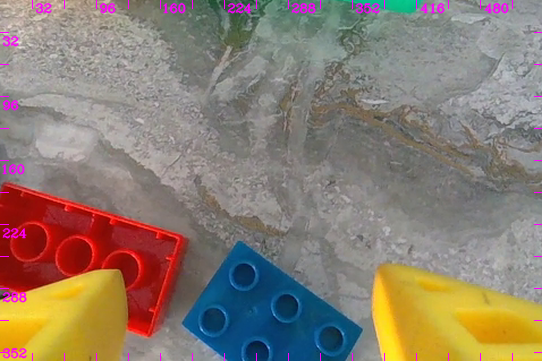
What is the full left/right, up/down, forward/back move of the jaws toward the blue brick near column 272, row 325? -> Right: 0.7 centimetres, then down: 4.2 centimetres, then forward: 2.6 centimetres
